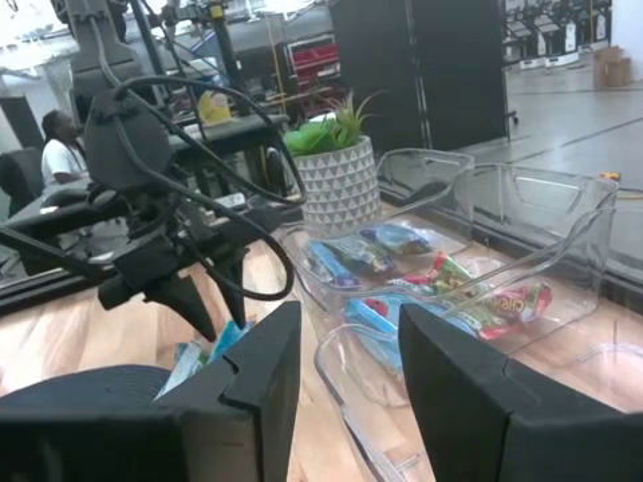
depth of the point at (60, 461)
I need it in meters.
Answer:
Estimated at 0.036 meters.
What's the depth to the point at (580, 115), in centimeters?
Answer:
Estimated at 411.6 centimeters.
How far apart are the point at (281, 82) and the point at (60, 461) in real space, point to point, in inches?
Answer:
About 207.3 inches.
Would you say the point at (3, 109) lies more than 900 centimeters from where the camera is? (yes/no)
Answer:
no
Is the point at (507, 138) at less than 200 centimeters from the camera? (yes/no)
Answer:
no
